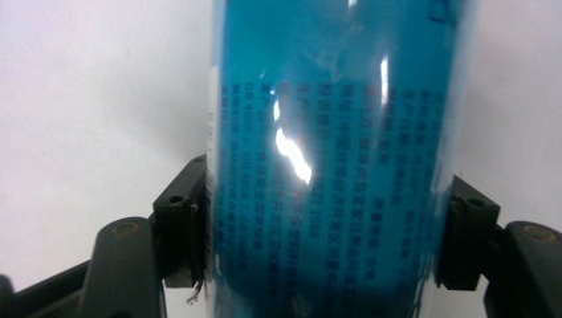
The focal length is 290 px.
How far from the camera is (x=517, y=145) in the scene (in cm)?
10.6

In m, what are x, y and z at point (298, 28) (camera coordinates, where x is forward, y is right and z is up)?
(0.046, 0.003, 0.021)

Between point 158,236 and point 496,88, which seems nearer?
point 158,236

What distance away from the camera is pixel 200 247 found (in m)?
0.07

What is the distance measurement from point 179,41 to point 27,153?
2.98 inches

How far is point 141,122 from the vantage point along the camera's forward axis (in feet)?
0.36

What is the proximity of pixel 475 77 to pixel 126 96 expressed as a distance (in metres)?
0.13

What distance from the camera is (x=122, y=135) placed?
0.364 feet

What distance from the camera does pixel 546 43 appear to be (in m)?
0.10

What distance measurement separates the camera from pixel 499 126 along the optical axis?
0.11m

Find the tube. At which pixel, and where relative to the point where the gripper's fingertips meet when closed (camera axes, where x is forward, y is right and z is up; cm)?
[332,133], offset (-6.5, 0.0, 1.1)

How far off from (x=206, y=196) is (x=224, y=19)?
3.9cm

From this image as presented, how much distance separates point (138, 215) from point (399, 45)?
0.11 metres

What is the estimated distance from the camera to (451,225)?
0.225ft

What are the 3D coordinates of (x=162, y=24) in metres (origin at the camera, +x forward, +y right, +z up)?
(0.104, -0.043, 0.049)

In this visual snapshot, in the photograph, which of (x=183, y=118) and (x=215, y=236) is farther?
(x=183, y=118)

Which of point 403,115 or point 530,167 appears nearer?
point 403,115

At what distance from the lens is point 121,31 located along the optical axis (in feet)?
0.34
